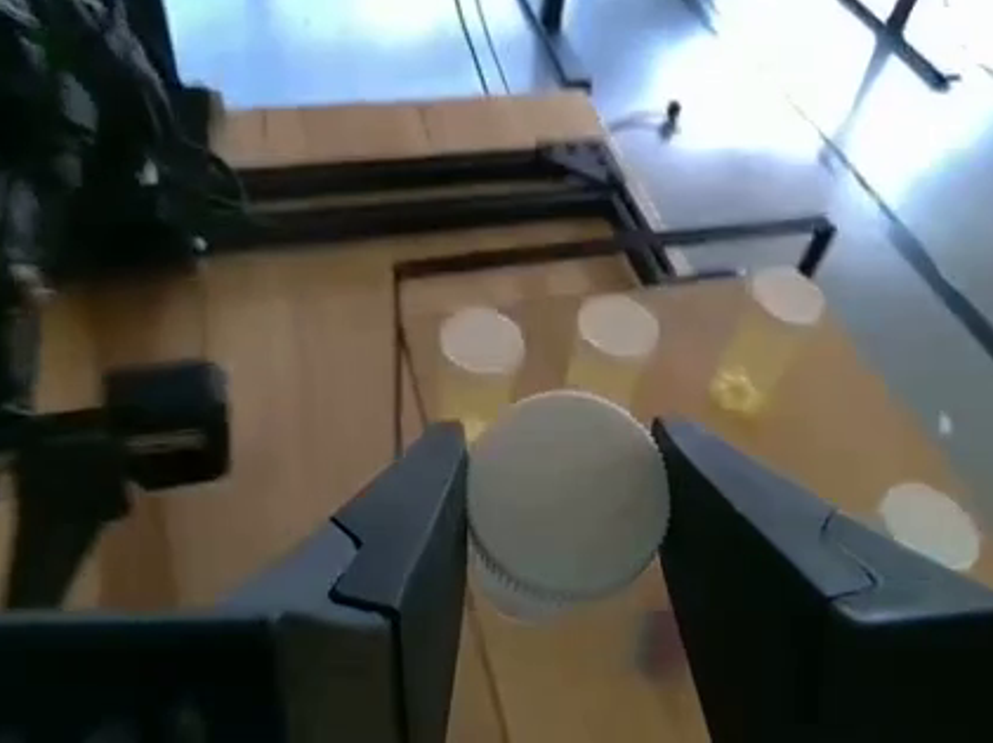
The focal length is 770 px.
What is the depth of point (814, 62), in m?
2.560
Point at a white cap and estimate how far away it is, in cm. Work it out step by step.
Pixel: (616, 321)
Opposite edges: (579, 326), (659, 326)
Size in the image = 659 - 579 = 80 px
Actual size ≈ 2.7 cm
Distance from the camera = focal length * actual size / size in the image = 770 * 2.7 / 80 = 26.0 cm
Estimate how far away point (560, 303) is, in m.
0.339
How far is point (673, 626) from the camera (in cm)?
24.4
